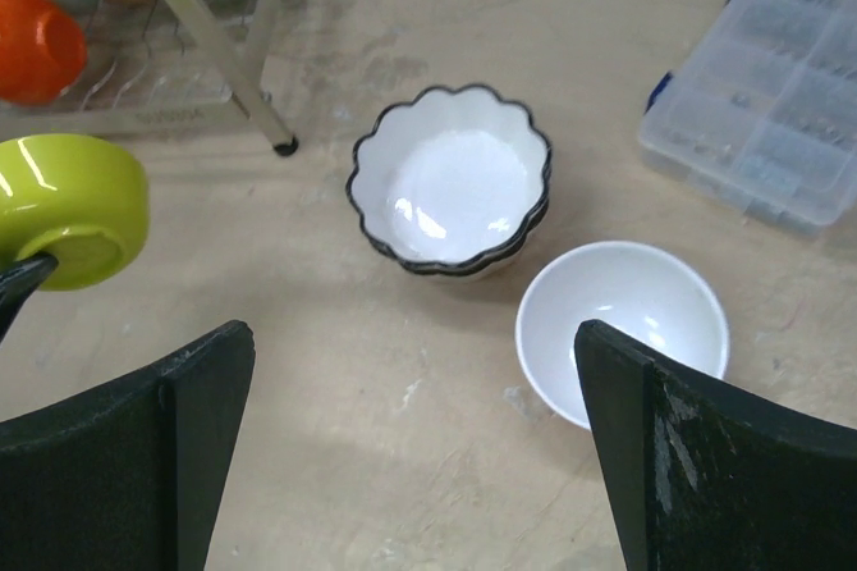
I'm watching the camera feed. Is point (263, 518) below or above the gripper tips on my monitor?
below

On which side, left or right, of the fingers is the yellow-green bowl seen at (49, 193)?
left

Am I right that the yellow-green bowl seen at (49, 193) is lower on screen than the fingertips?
no

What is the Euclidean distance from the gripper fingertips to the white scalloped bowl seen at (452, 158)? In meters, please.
0.292

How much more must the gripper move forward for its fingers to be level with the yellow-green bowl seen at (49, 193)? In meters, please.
0.144

